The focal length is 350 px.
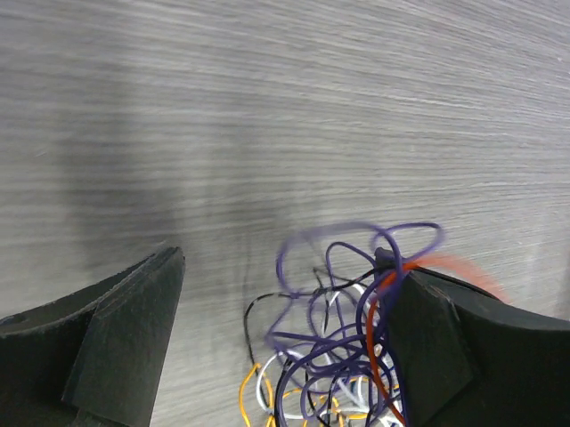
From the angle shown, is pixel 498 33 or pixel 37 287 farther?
pixel 498 33

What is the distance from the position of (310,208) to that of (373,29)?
0.326 feet

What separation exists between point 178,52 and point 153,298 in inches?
3.79

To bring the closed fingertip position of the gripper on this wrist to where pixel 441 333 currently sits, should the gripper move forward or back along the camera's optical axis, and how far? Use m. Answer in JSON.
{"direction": "back", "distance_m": 0.061}

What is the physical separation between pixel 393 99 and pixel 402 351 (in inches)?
5.44

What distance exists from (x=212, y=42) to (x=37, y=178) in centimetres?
8.6

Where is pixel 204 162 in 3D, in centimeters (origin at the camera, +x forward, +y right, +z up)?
(15.2, -3.6, 2.3)

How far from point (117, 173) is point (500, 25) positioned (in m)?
0.251

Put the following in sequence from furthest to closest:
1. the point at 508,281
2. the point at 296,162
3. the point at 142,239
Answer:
the point at 508,281, the point at 296,162, the point at 142,239

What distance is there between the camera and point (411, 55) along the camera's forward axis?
196 mm

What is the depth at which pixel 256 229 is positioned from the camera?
17.0 centimetres

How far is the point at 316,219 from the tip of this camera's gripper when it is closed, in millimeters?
44

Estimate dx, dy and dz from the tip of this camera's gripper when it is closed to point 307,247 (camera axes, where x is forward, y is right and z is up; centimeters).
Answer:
(3.7, 1.5, 0.1)

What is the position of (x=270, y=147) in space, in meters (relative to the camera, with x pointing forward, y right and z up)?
(0.166, -0.007, 0.032)

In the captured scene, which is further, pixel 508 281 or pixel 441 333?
pixel 508 281

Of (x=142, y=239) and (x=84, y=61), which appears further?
(x=142, y=239)

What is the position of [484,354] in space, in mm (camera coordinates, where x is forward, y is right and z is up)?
(70, 40, -28)

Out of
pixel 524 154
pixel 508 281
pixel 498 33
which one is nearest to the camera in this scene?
pixel 498 33

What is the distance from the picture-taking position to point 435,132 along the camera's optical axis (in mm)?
216

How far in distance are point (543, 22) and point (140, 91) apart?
0.918 ft

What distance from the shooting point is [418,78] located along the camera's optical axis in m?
0.202

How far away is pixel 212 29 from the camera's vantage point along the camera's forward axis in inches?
5.68

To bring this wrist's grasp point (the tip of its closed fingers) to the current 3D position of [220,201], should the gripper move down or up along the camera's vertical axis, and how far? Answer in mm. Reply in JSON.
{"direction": "up", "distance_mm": 25}

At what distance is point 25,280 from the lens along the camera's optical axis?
0.129 meters

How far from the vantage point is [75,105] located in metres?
0.127

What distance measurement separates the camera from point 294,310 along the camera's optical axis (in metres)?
0.189

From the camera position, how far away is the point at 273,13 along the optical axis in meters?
0.155
